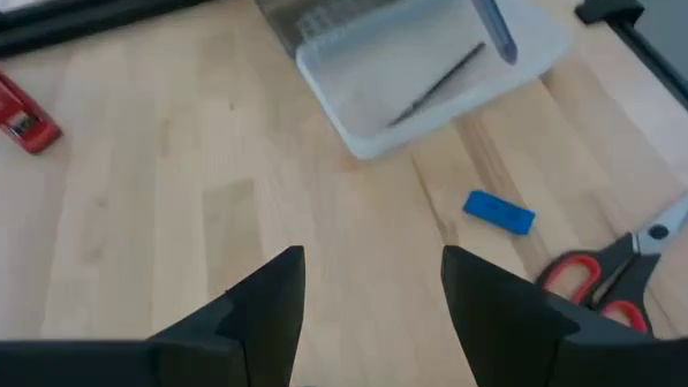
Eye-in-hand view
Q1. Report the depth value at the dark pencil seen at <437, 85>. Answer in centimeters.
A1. The dark pencil seen at <437, 85> sits about 35.1 cm away.

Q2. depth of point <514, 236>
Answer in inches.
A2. I'd estimate 11.0 in.

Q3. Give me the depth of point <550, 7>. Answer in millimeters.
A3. The camera is 391 mm from point <550, 7>.

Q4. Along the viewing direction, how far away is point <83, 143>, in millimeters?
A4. Depth: 386 mm.

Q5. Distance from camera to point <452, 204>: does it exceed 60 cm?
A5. Nope.

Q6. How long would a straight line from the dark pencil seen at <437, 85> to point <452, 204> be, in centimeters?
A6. ~12.1 cm

